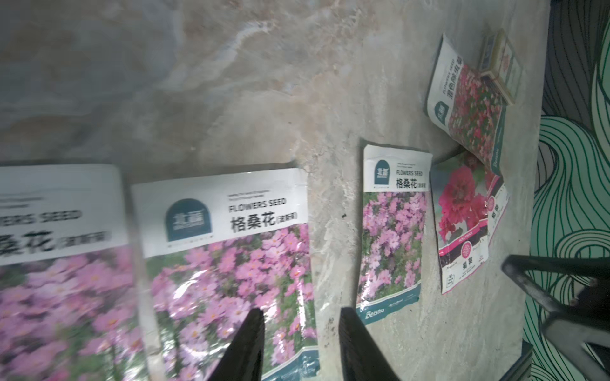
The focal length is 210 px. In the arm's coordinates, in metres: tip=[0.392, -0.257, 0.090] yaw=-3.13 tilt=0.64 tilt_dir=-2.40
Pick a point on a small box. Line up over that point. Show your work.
Small box: at (500, 66)
Where the gripper would land: (253, 260)
Gap right in the picture: about 0.345 m
Gap up in the picture: about 0.202 m
Picture right, in the arm's axes = (cos(yaw), sin(yaw)) = (cos(-3.13), sin(-3.13)) = (-1.000, -0.012)
Picture up, in the arm's axes = (-sin(yaw), cos(yaw)) = (0.012, -1.000)
Move = gap right * picture right + gap up * picture up = 0.345 * (-1.000, -0.012) + 0.202 * (0.012, -1.000) = (-0.343, -0.206) m
Target = tip + move = (0.392, -0.257) + (-0.343, -0.206) = (0.049, -0.463) m
Length of the move = sqrt((-0.343)^2 + (-0.206)^2) = 0.400 m
Lined up before the move (within 0.02 m)? 0.400 >= 0.02, so no
